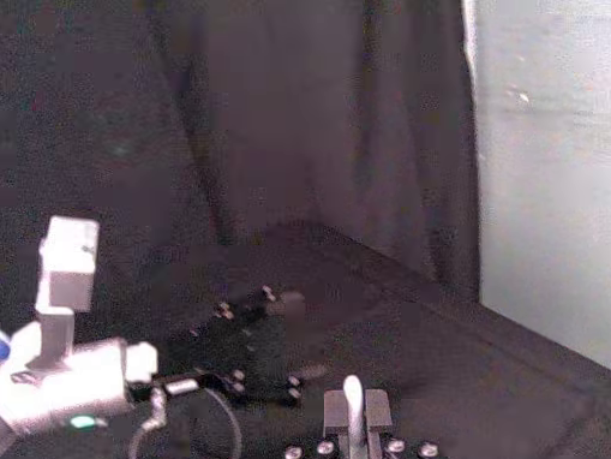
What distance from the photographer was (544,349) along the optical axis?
48.2 cm

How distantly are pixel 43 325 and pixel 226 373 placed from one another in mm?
135

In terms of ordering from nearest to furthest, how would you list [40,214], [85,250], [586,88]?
[85,250] < [586,88] < [40,214]

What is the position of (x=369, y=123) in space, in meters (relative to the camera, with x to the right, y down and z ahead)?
(0.114, -0.190, 0.838)

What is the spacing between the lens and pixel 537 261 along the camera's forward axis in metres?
0.834

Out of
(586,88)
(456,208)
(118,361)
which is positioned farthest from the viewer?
(456,208)

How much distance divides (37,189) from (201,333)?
0.446 metres

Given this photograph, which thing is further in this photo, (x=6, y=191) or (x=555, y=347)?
(x=6, y=191)

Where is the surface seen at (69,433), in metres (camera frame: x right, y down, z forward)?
(-0.244, 0.211, 0.496)

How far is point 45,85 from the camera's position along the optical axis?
0.649 meters

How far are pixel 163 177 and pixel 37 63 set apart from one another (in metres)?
0.231

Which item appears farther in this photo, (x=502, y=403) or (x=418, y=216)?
(x=418, y=216)

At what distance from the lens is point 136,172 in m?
0.747

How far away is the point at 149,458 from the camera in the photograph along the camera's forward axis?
1.452ft

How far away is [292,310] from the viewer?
434 mm

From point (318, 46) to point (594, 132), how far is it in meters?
0.444

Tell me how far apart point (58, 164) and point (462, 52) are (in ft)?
2.162

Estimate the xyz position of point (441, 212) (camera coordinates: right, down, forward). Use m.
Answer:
(0.260, -0.033, 0.896)

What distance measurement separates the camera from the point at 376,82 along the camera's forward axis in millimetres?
808

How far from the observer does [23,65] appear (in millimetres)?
631

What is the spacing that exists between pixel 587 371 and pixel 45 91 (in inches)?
28.98

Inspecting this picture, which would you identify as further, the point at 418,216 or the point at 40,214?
the point at 418,216

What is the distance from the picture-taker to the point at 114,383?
13.89 inches
